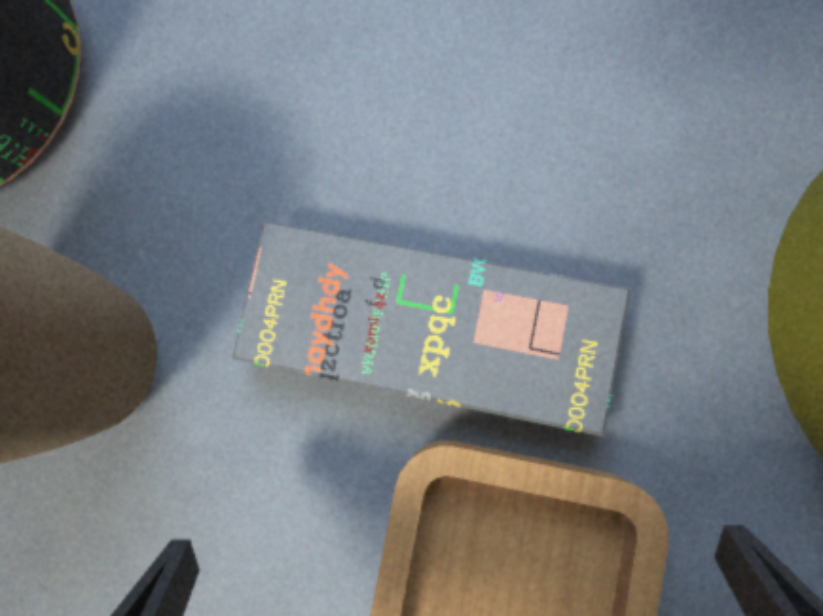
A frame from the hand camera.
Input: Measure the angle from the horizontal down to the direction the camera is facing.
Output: approx. 81 degrees
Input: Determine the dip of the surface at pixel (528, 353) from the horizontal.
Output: approx. 0 degrees
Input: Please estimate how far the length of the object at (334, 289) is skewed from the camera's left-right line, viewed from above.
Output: approx. 12 degrees
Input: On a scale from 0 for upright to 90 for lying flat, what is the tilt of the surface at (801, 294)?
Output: approx. 0 degrees
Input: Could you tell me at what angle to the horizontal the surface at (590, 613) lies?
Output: approx. 0 degrees
